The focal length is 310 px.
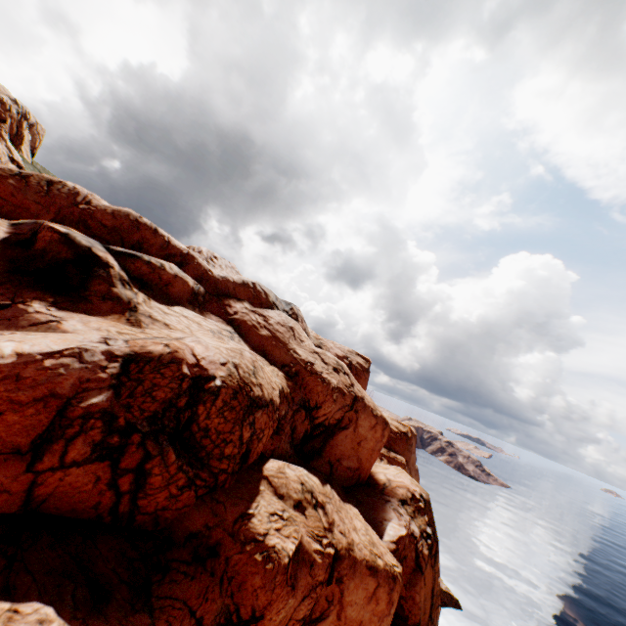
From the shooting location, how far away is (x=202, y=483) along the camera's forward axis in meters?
17.1

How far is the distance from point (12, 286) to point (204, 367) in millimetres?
12354

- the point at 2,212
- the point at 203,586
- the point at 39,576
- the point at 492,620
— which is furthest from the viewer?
the point at 492,620

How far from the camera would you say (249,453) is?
20.5 meters

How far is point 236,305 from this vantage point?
31.6 meters

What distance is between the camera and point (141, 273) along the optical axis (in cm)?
2516

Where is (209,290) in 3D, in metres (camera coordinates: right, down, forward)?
(-10.34, -2.20, 31.36)

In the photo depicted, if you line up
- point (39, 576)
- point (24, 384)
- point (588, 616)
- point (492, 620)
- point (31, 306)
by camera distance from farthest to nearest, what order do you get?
1. point (588, 616)
2. point (492, 620)
3. point (31, 306)
4. point (24, 384)
5. point (39, 576)

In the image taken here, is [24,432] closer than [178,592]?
Yes

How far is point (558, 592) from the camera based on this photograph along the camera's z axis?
59062mm

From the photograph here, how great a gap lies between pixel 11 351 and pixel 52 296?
23.3 ft

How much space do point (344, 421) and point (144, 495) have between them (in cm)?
2178

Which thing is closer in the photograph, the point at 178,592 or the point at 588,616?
the point at 178,592

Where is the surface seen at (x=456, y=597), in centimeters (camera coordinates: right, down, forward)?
(2105, 4173, 4597)

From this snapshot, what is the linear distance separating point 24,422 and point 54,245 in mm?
13289

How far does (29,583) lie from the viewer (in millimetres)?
10320

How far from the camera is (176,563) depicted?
14.8 meters

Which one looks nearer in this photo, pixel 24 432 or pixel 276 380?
pixel 24 432

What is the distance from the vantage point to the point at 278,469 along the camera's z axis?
22.0m

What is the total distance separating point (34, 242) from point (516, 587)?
274ft

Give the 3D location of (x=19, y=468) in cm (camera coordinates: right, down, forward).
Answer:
(-1197, 631, 1274)

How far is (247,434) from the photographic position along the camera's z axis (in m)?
19.3

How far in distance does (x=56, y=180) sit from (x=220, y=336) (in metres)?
20.9
